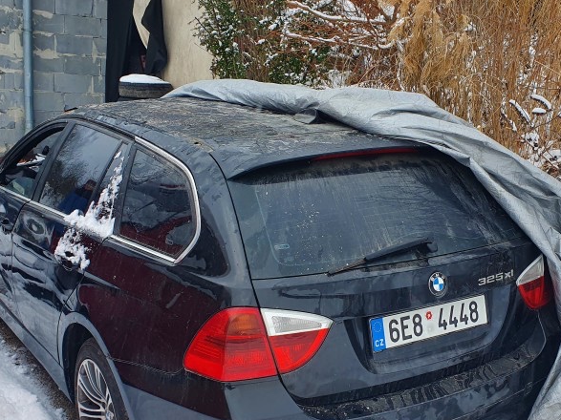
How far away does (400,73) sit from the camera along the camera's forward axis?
17.9 ft

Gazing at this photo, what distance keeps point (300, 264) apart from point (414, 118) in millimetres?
1104

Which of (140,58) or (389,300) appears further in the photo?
(140,58)

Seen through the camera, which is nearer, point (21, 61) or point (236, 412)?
point (236, 412)

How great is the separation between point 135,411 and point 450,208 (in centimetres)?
149

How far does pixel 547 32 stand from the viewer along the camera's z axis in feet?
16.5

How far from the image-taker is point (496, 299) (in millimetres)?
2841

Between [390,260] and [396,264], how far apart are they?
1.1 inches

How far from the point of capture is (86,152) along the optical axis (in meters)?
3.62

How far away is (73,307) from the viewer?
319cm

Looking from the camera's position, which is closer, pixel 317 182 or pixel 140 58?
pixel 317 182

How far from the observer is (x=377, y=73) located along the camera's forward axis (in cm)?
607

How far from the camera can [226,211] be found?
2582mm

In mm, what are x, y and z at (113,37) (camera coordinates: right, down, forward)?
(-2451, -2521, 10844)

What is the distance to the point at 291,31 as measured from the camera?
7193 millimetres

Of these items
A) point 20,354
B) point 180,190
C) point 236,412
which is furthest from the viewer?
point 20,354

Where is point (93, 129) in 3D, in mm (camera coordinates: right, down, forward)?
(-933, -400, 3660)

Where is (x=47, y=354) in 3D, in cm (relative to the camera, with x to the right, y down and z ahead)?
(-116, 72, 359)

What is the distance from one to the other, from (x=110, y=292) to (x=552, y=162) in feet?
10.6

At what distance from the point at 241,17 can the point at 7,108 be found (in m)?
4.29

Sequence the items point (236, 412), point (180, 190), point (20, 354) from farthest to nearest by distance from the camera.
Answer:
point (20, 354)
point (180, 190)
point (236, 412)

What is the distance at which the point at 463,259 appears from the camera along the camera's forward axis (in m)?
2.75

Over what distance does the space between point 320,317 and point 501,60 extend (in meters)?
3.33
